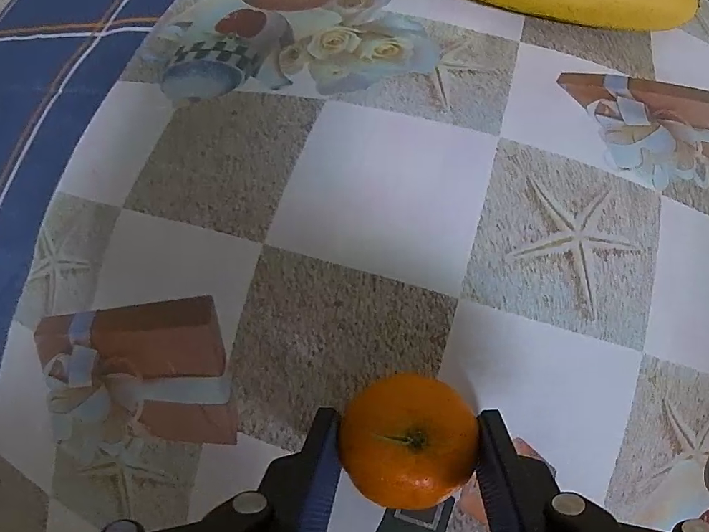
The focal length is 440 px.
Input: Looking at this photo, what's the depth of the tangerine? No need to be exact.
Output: 101 mm
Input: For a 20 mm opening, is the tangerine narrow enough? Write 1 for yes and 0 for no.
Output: 0
